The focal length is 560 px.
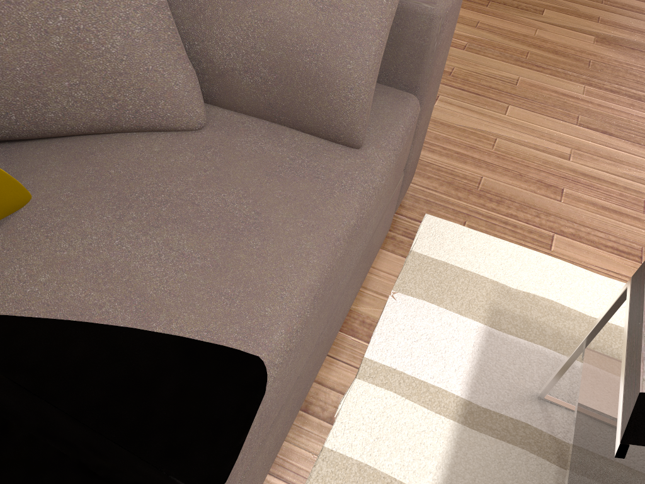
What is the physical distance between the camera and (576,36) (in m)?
2.85

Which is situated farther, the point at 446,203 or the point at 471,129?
the point at 471,129

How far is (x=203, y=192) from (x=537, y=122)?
1727mm

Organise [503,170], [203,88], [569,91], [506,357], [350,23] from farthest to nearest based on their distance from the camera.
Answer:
[569,91]
[503,170]
[506,357]
[203,88]
[350,23]

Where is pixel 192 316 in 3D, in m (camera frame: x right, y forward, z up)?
(-0.21, 0.89, -0.12)

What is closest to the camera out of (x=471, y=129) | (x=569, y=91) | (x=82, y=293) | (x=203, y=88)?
(x=82, y=293)

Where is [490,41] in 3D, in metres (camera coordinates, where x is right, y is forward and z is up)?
(0.82, 2.74, 0.98)

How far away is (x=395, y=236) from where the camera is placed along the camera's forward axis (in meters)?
1.81

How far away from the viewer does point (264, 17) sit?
43.1 inches

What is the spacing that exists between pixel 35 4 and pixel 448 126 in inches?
64.7

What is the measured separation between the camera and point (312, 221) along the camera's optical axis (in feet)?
3.46

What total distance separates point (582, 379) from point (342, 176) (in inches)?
26.8

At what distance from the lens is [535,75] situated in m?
2.56

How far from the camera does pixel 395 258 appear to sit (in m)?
1.75

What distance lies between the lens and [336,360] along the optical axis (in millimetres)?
1494

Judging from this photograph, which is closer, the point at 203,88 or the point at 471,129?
the point at 203,88

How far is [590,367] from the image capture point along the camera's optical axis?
4.03 ft

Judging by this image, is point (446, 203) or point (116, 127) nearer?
point (116, 127)

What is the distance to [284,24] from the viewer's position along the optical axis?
110 cm

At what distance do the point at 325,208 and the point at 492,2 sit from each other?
2.48 meters

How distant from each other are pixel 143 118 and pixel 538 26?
2472 millimetres

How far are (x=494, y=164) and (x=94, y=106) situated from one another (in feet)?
4.94

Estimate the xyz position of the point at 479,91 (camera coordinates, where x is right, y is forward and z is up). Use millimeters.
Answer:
(684, 2433, 657)
